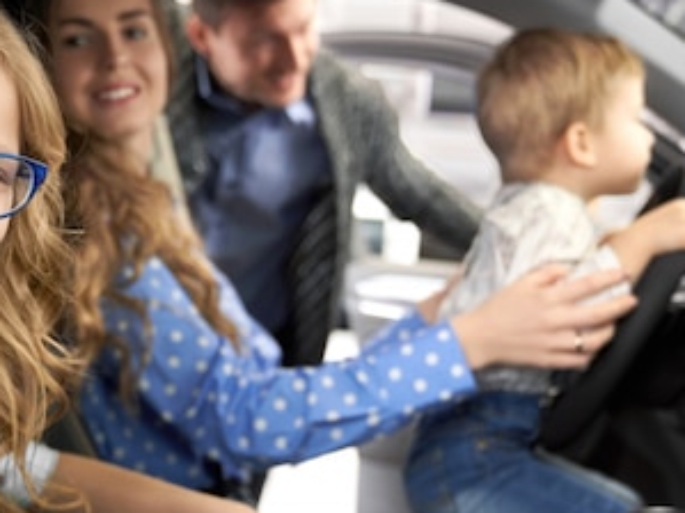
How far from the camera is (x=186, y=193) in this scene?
7.06ft

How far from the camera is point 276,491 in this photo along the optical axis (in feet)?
6.43

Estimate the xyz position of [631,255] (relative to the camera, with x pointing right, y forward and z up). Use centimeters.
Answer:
(32, 190, 0)

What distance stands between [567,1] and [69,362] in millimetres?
1000

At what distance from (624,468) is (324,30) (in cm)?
66

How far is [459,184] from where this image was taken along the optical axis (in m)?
2.09

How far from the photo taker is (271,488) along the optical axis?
1957 millimetres

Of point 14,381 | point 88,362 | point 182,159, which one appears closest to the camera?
point 14,381

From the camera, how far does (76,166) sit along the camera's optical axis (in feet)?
5.80

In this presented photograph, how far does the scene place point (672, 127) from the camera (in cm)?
216

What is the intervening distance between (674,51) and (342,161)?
44 cm

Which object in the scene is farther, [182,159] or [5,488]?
[182,159]

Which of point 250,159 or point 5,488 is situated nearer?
point 5,488

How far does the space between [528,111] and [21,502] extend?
821mm

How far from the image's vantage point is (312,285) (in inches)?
84.5

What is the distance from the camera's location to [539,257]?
6.41ft

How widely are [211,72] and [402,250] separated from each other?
32cm

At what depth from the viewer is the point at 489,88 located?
2.09m

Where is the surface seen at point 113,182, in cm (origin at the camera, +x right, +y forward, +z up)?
(-25, 188, 8)

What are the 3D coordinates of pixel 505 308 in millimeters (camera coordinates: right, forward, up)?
(174, 1849, -55)

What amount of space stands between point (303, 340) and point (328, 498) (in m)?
0.23

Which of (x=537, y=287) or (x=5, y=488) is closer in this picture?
(x=5, y=488)

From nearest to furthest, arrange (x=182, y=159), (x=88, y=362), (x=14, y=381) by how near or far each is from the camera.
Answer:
1. (x=14, y=381)
2. (x=88, y=362)
3. (x=182, y=159)
